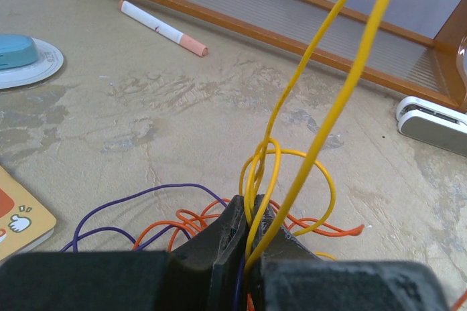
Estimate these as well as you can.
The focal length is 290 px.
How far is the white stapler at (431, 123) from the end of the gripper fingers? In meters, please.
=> 0.231 m
